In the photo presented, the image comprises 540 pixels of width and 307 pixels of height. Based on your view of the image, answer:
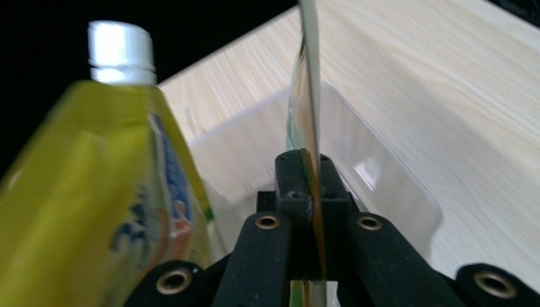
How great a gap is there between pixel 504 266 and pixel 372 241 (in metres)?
0.207

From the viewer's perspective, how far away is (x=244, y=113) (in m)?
0.211

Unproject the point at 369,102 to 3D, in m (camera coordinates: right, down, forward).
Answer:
(0.101, -0.052, 0.298)

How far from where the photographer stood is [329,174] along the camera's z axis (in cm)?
9.0

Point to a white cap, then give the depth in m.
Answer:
(121,53), 0.106 m

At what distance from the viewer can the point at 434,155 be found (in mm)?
254

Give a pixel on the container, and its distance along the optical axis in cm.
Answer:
(373, 173), 20.4 cm

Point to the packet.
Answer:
(307,84)

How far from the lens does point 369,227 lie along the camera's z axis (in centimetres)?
7.1

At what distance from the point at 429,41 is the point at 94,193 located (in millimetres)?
345

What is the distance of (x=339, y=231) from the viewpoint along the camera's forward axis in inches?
3.00

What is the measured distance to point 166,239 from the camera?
0.132m

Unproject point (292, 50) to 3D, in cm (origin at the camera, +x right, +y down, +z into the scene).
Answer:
(2.8, -12.5, 36.0)

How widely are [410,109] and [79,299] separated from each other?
0.941 ft

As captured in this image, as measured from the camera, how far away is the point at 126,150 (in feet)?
0.343

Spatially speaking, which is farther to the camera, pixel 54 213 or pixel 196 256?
pixel 196 256

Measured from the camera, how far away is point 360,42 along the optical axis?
13.37 inches

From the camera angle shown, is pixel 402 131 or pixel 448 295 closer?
pixel 448 295

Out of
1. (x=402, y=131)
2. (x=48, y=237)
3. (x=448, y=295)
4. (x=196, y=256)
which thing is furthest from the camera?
(x=402, y=131)

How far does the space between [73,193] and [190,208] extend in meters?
0.098
